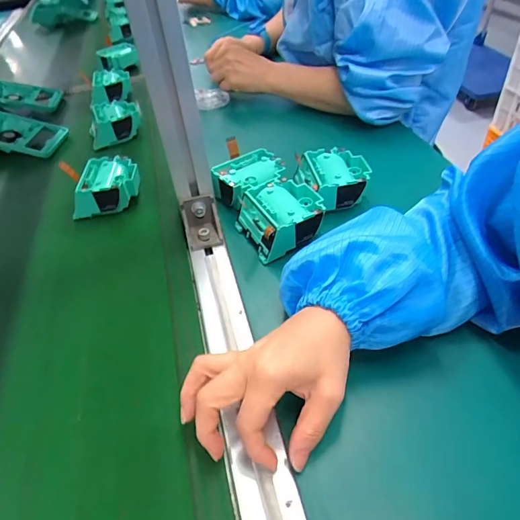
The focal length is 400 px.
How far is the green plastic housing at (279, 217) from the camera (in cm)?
42.1
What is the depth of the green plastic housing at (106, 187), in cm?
50.2
